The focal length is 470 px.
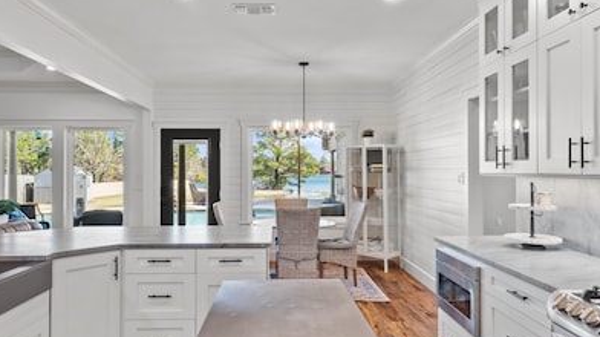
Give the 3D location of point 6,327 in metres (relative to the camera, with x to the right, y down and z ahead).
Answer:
(-1.38, 0.74, 2.14)

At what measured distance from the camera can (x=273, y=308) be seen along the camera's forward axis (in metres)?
1.55

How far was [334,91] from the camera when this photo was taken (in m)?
7.48

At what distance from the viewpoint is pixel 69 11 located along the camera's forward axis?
4128 mm

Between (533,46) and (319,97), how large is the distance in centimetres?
487

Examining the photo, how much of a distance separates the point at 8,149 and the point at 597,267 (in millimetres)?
7746

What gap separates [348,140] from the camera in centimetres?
749

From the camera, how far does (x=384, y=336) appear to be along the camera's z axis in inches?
155

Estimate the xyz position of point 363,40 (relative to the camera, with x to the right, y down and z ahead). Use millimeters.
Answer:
(670, -1355, 5149)

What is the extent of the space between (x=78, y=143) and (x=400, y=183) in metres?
4.98

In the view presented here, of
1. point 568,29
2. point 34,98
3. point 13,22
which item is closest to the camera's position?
point 568,29

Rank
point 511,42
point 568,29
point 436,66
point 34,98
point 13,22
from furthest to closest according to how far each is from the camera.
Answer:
point 34,98 → point 436,66 → point 13,22 → point 511,42 → point 568,29

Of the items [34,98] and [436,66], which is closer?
[436,66]

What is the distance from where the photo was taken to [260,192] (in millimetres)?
7564

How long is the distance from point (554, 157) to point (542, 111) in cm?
27

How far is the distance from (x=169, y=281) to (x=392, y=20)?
10.2 ft

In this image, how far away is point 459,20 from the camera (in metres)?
4.53

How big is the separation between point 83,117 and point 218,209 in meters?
2.77

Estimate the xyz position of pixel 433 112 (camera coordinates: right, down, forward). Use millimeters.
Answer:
(1590, -657, 5739)

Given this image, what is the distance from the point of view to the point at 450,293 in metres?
3.01

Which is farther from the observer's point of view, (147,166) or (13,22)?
(147,166)

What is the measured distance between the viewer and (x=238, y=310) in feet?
5.01

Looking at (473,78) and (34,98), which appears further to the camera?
(34,98)
